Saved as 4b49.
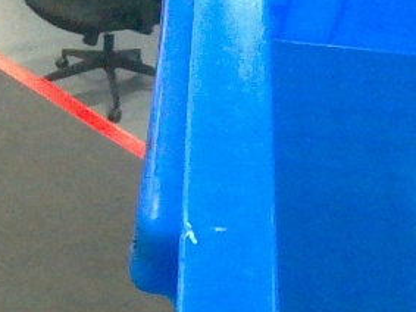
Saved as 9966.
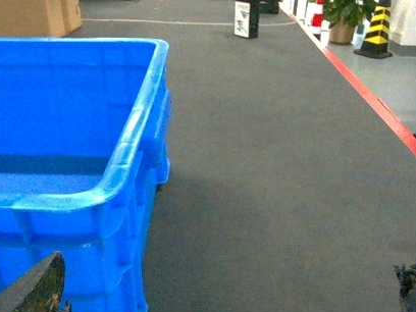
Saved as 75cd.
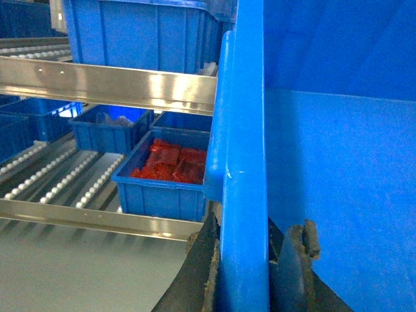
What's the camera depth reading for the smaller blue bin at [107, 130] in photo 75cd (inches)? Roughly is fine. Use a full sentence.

Looking through the camera, the smaller blue bin at [107, 130] in photo 75cd is about 53 in away.

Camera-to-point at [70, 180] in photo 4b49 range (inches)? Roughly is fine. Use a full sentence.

The point at [70, 180] in photo 4b49 sits 25 in from the camera.

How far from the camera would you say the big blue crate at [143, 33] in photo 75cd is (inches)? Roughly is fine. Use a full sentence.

The camera sees the big blue crate at [143, 33] in photo 75cd at a depth of 24 in.

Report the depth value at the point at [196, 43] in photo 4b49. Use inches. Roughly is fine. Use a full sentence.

Looking through the camera, the point at [196, 43] in photo 4b49 is about 5 in away.

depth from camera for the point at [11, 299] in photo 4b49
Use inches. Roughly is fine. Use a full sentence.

The depth at the point at [11, 299] in photo 4b49 is 18 in.

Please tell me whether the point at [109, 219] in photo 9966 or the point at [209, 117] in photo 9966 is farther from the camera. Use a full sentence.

Of the two, the point at [109, 219] in photo 9966 and the point at [209, 117] in photo 9966, the farther is the point at [209, 117] in photo 9966.

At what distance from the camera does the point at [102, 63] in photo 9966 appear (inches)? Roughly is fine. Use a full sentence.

The distance between the lens and the point at [102, 63] in photo 9966 is 19 in.

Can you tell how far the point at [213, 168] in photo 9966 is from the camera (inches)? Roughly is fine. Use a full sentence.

The camera sees the point at [213, 168] in photo 9966 at a depth of 22 in.

